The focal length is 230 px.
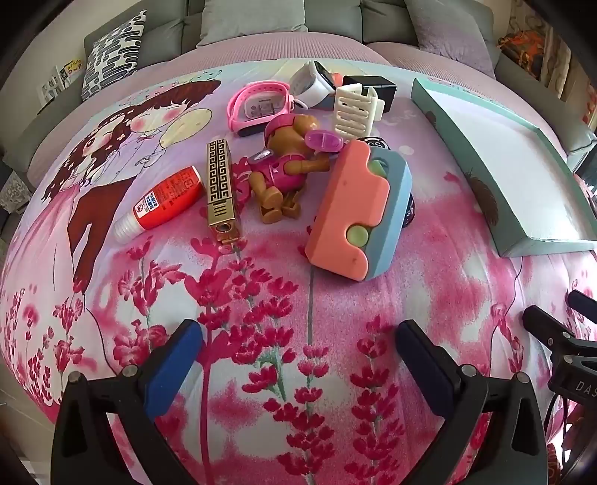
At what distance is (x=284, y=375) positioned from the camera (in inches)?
3.66

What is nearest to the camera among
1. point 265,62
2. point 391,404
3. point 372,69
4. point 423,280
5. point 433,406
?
point 433,406

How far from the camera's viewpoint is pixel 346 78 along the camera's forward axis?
0.168 m

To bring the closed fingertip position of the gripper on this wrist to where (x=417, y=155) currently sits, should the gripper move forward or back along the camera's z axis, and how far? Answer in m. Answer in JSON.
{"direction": "forward", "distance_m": 0.033}

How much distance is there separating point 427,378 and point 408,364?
0.051 feet

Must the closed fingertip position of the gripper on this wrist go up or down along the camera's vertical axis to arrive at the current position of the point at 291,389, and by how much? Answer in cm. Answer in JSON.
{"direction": "down", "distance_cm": 2.4}

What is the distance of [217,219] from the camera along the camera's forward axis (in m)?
0.116

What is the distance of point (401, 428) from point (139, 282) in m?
0.164

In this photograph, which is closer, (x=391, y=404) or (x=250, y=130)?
(x=391, y=404)

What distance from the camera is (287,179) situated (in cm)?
12.7

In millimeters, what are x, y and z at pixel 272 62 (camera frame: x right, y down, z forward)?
(-43, -336, 288)

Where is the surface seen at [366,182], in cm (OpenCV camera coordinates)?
(3.3, -3.6, 10.3)

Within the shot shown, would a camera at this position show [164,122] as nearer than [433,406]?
No

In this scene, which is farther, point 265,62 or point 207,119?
point 265,62

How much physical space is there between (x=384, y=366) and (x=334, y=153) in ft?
0.372

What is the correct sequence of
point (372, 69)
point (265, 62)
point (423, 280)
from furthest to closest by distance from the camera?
1. point (265, 62)
2. point (372, 69)
3. point (423, 280)

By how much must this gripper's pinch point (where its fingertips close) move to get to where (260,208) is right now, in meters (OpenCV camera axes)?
(-0.022, -0.064, 0.005)

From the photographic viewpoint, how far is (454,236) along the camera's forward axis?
0.124 metres

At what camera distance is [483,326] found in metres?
0.096

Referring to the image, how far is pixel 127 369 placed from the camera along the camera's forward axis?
0.202ft

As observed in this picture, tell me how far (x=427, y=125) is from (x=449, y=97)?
95 millimetres

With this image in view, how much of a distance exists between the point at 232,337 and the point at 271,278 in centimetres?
3.6

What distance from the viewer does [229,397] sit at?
8.7cm

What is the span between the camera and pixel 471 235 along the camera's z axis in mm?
124

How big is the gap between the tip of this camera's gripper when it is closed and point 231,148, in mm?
144

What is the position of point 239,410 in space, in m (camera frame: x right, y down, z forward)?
(-0.026, 0.069, 0.085)

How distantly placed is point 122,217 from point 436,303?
8.08 inches
